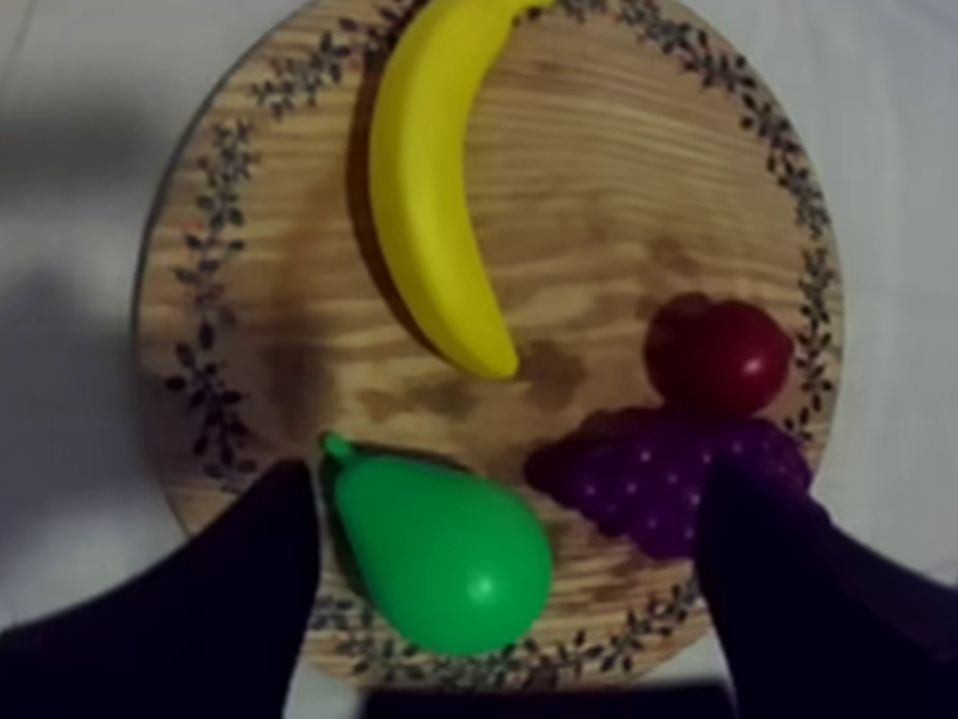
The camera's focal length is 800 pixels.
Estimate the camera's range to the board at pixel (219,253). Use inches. 10.7 inches
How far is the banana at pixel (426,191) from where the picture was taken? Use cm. 26.8 centimeters
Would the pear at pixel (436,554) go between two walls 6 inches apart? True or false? True
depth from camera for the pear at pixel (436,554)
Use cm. 25.9 centimeters
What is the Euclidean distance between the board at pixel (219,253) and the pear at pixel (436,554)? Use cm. 13.0 centimeters
